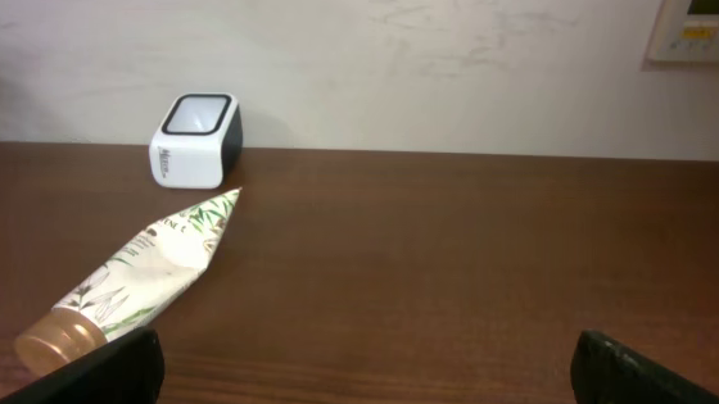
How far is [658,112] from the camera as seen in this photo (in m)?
0.576

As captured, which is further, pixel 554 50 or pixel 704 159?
pixel 704 159

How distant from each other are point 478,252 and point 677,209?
271 millimetres

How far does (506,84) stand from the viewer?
572mm

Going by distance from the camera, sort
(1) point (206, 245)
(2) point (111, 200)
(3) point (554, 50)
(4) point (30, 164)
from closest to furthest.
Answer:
(1) point (206, 245) < (2) point (111, 200) < (3) point (554, 50) < (4) point (30, 164)

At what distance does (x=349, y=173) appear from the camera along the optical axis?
0.564 metres

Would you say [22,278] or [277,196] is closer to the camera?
[22,278]

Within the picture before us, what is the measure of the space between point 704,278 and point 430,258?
0.821 feet

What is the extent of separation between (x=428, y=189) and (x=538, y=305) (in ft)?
0.714

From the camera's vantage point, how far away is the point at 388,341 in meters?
0.314

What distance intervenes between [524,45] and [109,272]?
53.5 cm

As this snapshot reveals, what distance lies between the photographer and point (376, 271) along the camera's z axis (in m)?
0.387

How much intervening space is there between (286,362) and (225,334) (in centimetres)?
5.8

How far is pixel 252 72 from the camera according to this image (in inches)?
23.23

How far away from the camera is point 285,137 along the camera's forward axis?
2.085 feet

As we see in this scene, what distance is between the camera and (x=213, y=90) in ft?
1.990

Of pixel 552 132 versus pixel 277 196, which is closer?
pixel 277 196

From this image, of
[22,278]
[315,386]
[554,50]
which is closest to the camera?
[315,386]

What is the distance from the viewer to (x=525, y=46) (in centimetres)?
54.7

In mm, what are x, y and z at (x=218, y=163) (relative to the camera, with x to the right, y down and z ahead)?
(-170, -47, 506)

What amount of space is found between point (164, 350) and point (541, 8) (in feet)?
1.839

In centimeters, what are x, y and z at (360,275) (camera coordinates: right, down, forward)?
(0.1, 6.7, 38.1)

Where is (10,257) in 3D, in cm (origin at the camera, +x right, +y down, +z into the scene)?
(-33.9, 5.4, 40.6)
